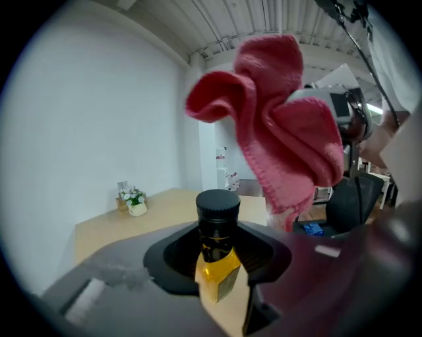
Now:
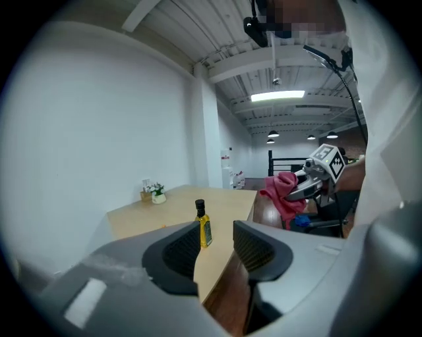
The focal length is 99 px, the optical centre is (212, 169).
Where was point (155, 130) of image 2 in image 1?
[138, 120]
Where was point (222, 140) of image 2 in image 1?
[217, 138]
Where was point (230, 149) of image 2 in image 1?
[225, 148]
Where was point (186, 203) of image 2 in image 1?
[173, 216]
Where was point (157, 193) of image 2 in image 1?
[133, 203]
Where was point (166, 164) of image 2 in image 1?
[150, 163]
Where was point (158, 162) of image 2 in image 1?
[140, 161]
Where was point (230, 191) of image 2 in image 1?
hidden
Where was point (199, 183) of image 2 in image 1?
[191, 187]
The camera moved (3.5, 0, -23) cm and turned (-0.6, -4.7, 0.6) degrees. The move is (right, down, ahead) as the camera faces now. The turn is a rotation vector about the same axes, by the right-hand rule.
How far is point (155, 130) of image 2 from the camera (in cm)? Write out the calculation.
Same point in image 1: (138, 120)
Lens distortion: too large to triangulate
Depth ≈ 100.9 cm
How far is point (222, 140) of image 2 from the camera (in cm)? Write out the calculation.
Same point in image 1: (217, 138)
Lens distortion: small
Without the rotation = (217, 138) rotated by (0.6, 4.7, -0.6) degrees = (225, 137)
Parallax in x = 225 − 222 = 3 px, too small to triangulate
Depth ≈ 263.5 cm
